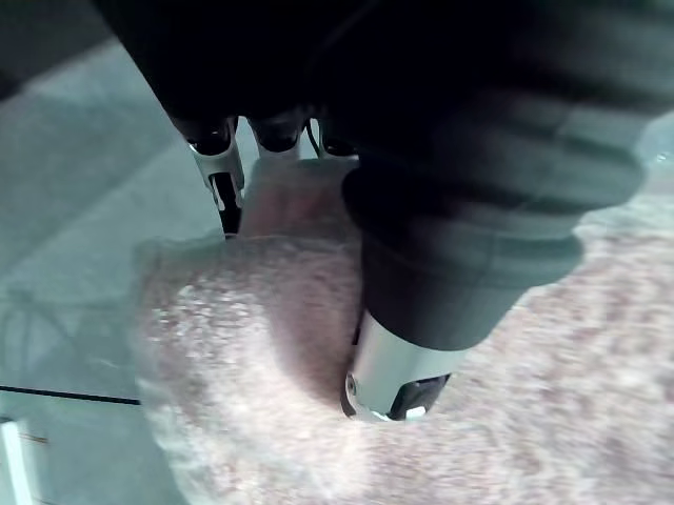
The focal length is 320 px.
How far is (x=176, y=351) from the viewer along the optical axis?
3.79 inches

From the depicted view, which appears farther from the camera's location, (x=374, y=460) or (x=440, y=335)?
(x=374, y=460)

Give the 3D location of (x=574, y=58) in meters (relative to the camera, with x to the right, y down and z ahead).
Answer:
(0.029, -0.026, 0.041)

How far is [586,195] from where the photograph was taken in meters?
0.051

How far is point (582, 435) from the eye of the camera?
96 mm

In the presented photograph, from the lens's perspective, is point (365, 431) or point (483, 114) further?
point (365, 431)

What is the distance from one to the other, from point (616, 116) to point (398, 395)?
7.5 centimetres

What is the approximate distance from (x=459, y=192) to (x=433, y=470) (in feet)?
0.365

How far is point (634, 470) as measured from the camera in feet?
0.316

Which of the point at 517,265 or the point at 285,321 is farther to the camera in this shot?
the point at 285,321

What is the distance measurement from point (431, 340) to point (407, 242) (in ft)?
0.088

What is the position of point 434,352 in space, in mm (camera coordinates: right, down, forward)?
(20, 21, 73)

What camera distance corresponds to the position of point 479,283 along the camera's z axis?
6.2cm

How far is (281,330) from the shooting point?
9.4 centimetres

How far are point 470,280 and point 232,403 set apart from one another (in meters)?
0.082

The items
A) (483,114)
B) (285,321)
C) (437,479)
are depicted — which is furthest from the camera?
(437,479)

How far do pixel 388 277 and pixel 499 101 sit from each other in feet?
0.121

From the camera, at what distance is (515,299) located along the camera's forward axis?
0.068 meters

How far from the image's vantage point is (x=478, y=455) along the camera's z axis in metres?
0.108

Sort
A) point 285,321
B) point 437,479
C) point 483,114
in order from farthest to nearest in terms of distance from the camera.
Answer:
point 437,479 > point 285,321 > point 483,114

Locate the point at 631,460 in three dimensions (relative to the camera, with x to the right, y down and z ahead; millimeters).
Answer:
(85, 59, 94)

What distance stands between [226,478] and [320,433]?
44 mm

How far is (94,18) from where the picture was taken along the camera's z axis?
0.581ft
